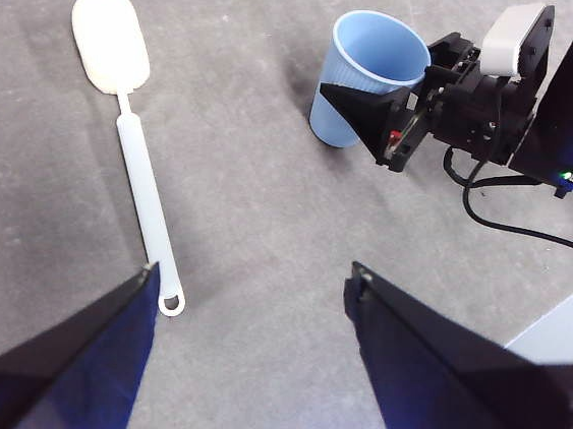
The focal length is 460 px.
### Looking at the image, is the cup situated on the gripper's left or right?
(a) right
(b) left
(a)

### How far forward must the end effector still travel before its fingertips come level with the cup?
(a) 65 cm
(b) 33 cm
(b)

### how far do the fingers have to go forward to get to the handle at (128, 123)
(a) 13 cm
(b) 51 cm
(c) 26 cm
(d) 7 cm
(c)

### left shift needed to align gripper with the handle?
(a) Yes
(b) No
(a)

